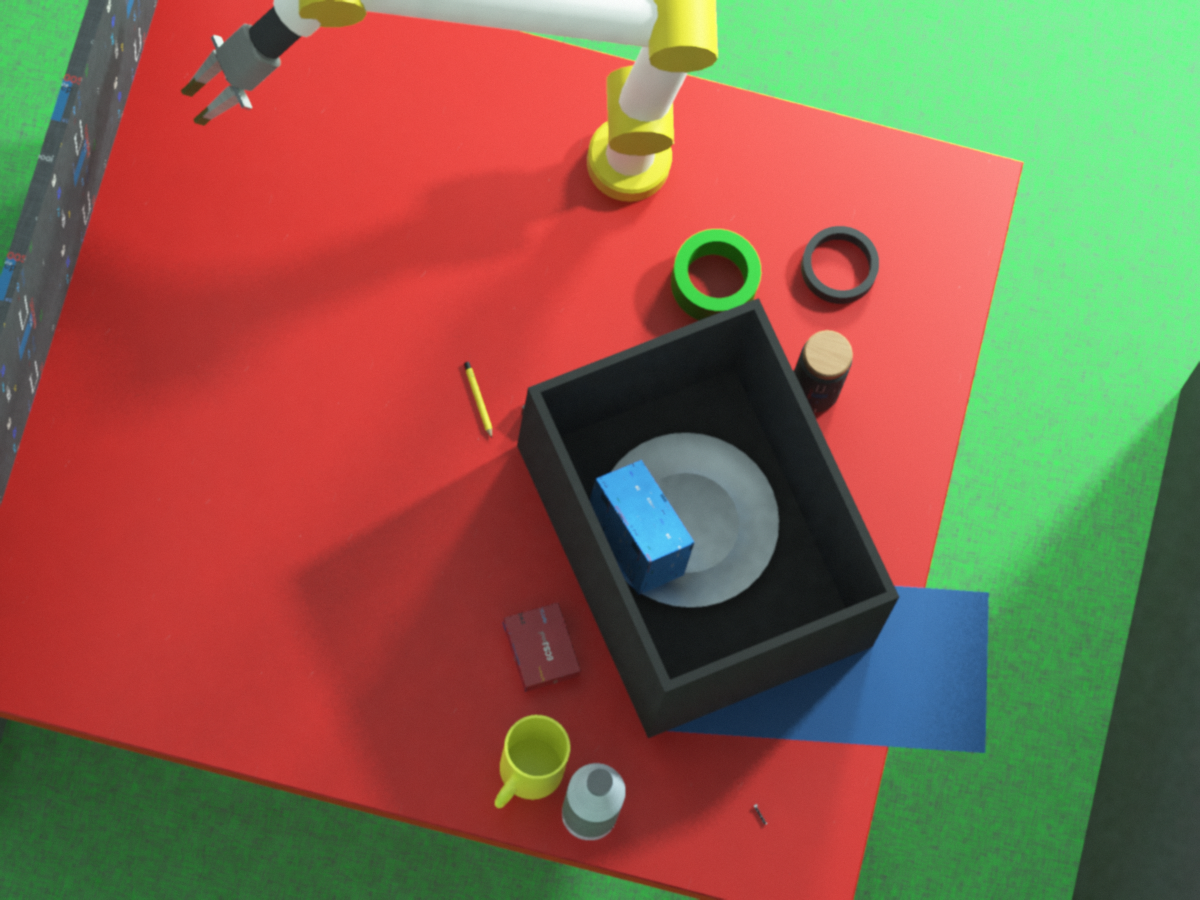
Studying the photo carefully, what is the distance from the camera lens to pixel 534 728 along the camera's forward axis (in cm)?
484.3

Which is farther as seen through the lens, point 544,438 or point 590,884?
point 590,884

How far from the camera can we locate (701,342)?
4.888 metres

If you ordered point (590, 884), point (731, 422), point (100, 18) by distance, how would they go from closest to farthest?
point (100, 18) → point (731, 422) → point (590, 884)

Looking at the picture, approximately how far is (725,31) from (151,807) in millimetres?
1405

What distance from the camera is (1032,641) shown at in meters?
5.662

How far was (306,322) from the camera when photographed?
5036mm

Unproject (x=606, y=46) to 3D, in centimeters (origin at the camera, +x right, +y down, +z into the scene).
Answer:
(0.9, -58.2, 589.0)

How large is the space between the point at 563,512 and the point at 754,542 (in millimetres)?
255

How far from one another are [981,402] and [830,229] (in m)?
0.739

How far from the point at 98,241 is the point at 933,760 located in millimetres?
1389

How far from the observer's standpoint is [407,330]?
198.54 inches

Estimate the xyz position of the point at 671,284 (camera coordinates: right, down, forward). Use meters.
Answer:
(0.089, -0.206, 5.082)

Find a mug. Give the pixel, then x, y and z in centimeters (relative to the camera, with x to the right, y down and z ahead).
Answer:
[533, 759], at (-8.0, 37.0, 488.3)

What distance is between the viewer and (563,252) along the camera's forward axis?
5.091m

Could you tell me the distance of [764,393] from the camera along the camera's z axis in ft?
16.267

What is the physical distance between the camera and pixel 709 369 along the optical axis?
5012 mm

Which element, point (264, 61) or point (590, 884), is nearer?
point (264, 61)
